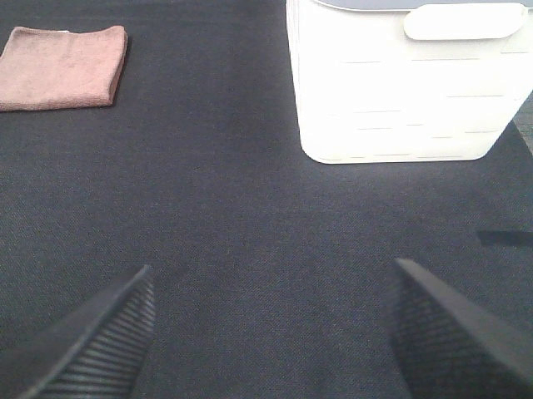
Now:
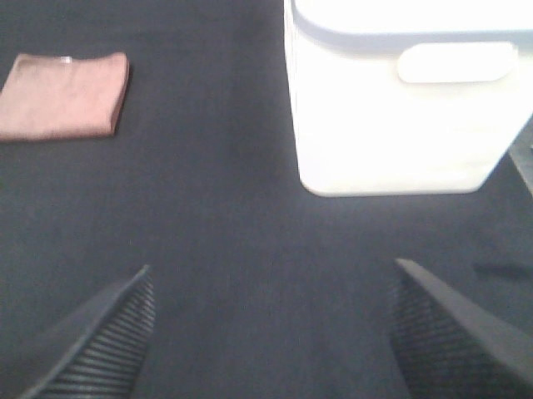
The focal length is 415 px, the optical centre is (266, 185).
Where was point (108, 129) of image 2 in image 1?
[106, 99]
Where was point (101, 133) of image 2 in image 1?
[99, 103]
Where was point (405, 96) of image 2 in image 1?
[411, 54]
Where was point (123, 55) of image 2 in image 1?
[121, 28]
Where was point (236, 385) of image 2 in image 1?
[237, 346]
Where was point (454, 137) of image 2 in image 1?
[459, 99]
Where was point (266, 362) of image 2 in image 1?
[268, 325]
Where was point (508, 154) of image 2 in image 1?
[513, 122]
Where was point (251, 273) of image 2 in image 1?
[252, 239]
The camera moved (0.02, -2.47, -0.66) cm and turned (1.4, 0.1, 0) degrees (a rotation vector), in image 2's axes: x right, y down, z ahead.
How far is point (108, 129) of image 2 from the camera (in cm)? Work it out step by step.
In image 1: (106, 99)
Lens distortion: small
With the camera's turn undone = (106, 99) rotated by (-1.4, -0.1, 0) degrees = (106, 109)
Shift in y = 109 - 129 = -20 px
Pixels from centre = 109 - 185 = -76 px
Depth = (focal length * move down - pixels from centre * move ahead) / shift = (415 * (-2.47) - (-76) * (-0.66)) / (-20) = (-1025.05 - 50.16) / (-20) = -1075.21 / (-20) = 53.8 cm
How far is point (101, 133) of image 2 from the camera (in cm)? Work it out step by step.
In image 1: (99, 103)
Lens distortion: small
With the camera's turn undone = (99, 103) rotated by (-1.4, -0.1, 0) degrees = (99, 113)
Shift in y = 113 - 133 = -20 px
Pixels from centre = 113 - 185 = -72 px
Depth = (focal length * move down - pixels from centre * move ahead) / shift = (415 * (-2.47) - (-72) * (-0.66)) / (-20) = (-1025.05 - 47.52) / (-20) = -1072.57 / (-20) = 53.6 cm
